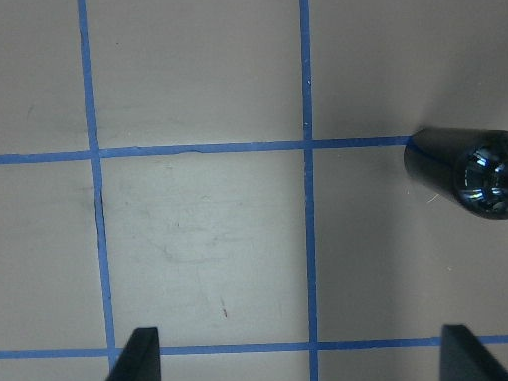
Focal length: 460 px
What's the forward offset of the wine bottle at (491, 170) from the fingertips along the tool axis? 19.2 cm from the fingertips.
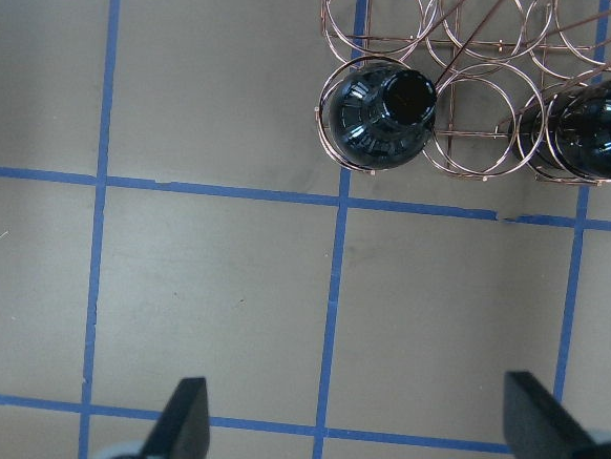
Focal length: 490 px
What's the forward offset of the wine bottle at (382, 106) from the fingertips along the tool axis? 8.1 cm from the fingertips.
